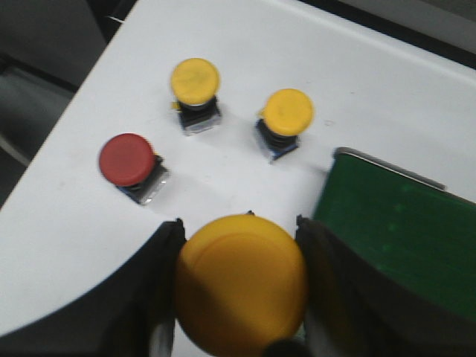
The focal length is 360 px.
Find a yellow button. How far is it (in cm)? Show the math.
Pixel: (241, 278)
Edges: (175, 285), (306, 285)
Apparent size = 306 - 175 = 131 px
True size ≈ 3.6 cm
Depth = focal length · true size / apparent size = 360 · 3.6 / 131 = 9.9 cm
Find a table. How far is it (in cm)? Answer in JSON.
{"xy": [312, 44], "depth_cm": 39.3}
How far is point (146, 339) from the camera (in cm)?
8.3
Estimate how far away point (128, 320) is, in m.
0.07
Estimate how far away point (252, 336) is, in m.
0.09
